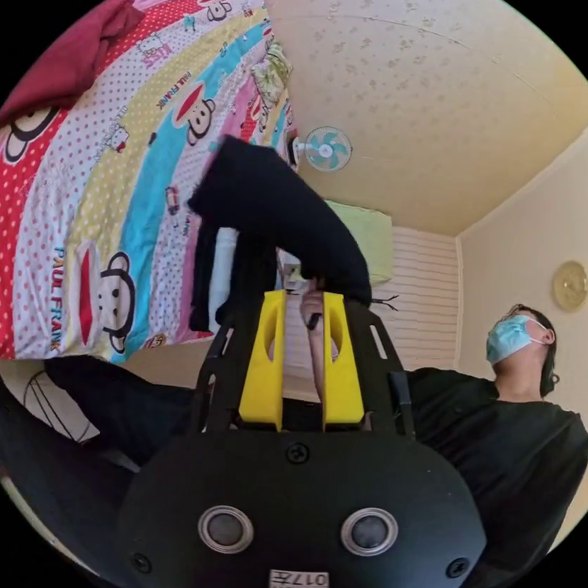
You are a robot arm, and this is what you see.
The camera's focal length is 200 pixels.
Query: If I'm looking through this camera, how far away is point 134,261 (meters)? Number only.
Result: 0.256
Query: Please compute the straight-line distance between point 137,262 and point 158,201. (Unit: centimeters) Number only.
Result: 11.5
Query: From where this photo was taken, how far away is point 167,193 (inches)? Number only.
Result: 12.0
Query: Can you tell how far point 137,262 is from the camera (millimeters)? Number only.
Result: 264
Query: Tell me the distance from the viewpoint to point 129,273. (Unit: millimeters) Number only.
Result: 246
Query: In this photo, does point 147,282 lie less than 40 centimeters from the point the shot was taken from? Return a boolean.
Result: True
